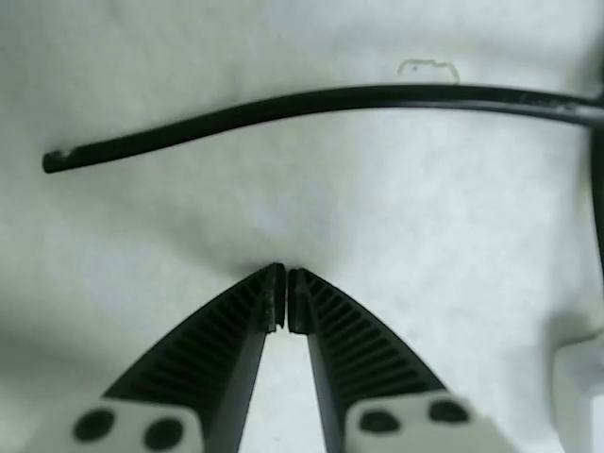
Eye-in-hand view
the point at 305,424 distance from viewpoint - 15 centimetres
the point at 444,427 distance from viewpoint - 7 centimetres
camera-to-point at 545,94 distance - 9 centimetres
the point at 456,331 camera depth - 13 centimetres
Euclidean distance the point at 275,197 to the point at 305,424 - 9 centimetres
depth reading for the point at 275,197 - 11 centimetres
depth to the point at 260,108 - 10 centimetres
